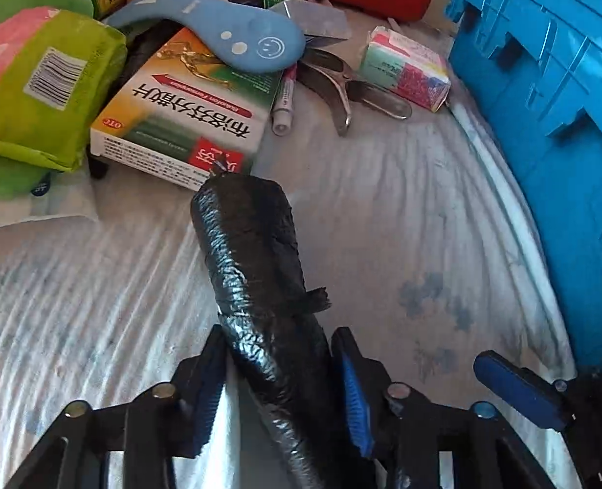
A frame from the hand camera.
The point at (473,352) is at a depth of 138 millimetres.
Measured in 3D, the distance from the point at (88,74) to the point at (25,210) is 81 millimetres.
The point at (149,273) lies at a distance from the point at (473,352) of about 171 millimetres.
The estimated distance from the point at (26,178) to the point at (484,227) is 279 millimetres.
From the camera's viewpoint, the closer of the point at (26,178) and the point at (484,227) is the point at (26,178).
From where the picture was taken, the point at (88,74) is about 114 millimetres away.
